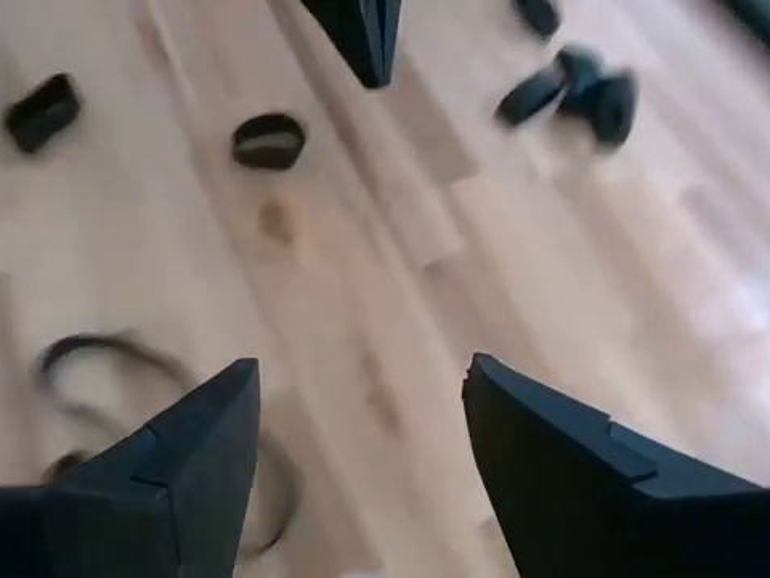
Tell me how far the end effector's fingertips are from the small black block at (40,114). A rough figure will do.
Looks like 12 inches.
